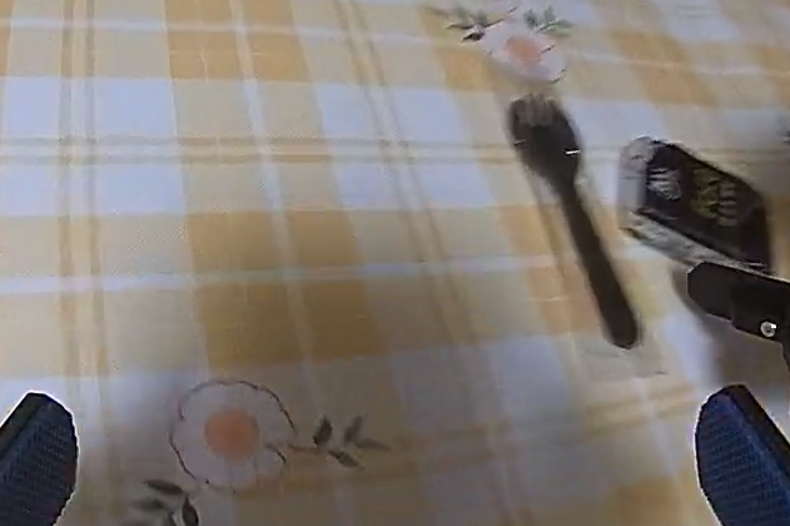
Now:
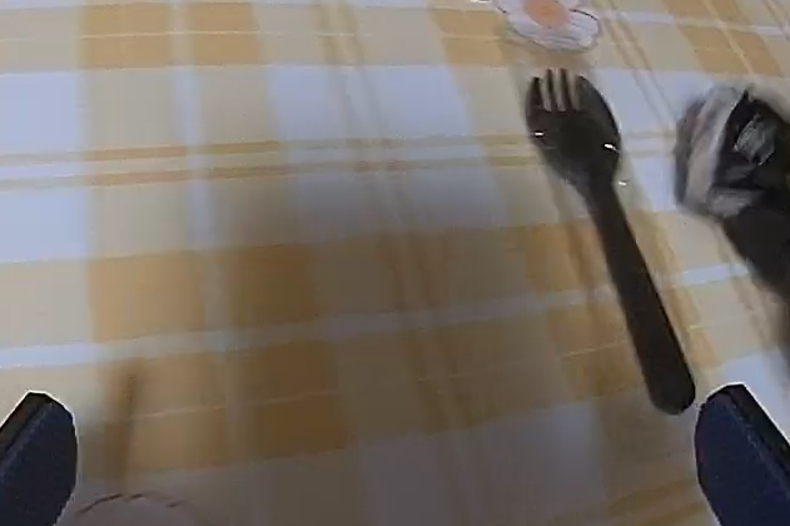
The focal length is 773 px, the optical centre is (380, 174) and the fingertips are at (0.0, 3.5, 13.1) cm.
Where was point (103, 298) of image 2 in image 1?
[200, 244]
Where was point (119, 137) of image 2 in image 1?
[204, 128]
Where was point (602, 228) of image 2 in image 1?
[567, 212]
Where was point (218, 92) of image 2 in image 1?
[276, 99]
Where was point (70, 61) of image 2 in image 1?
[161, 71]
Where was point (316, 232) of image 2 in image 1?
[354, 203]
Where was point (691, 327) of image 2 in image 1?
[637, 287]
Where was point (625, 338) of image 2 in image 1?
[587, 291]
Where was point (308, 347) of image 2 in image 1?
[353, 284]
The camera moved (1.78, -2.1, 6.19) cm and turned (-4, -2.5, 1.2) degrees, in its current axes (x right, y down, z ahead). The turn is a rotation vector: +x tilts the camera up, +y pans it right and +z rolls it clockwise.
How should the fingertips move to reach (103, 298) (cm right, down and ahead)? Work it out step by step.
Same point in image 1: (200, 244)
Lens distortion: too large to triangulate
Estimated depth ≈ 15.5 cm
Right of the camera ≈ -5.9 cm
Down from the camera ≈ 2.6 cm
From the fingertips = (right, down, depth) - fingertips = (-5.9, 2.6, 15.5) - (0.0, 3.5, 13.1) = (-5.9, -0.9, 2.4) cm
Is that point where the fingertips would close? no
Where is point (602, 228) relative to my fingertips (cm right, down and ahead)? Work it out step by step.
Same point in image 1: (567, 212)
Lens distortion: small
With the camera's turn undone = (567, 212) rotated by (4, 2.5, -1.2) degrees = (603, 154)
Shift in y = 154 - 228 = -74 px
Pixels from centre = 154 - 174 = -20 px
Depth = (focal length × move down - pixels from centre × move ahead) / shift = (773 × (-2.1) - (-20) × 6.19) / (-74) = (-1623.3 - (-123.8)) / (-74) = -1499.5 / (-74) = 20.3 cm
Right of the camera ≈ 6.0 cm
Down from the camera ≈ 1.5 cm
From the fingertips = (right, down, depth) - fingertips = (6.0, 1.5, 20.3) - (0.0, 3.5, 13.1) = (6.0, -2.0, 7.2) cm
Is that point where the fingertips would close? no
